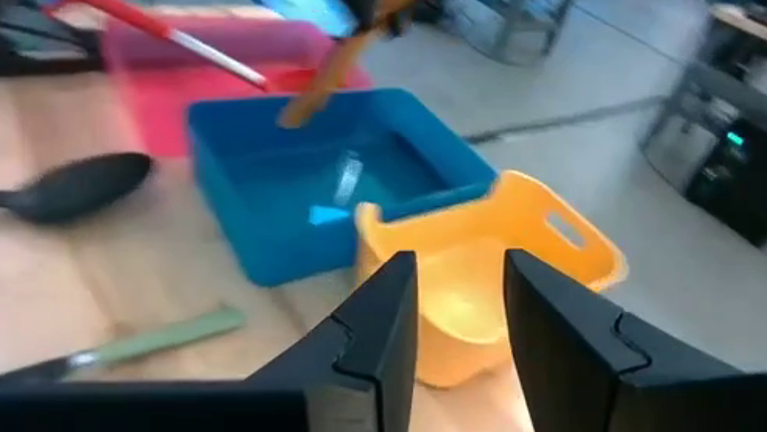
Which vertical rule-of-thirds line is the green handle farther from: right or left?
[a] right
[b] left
[a]
If someone said the camera shows the green handle on the gripper's left, would you disagree or agree?
[a] disagree
[b] agree
[b]
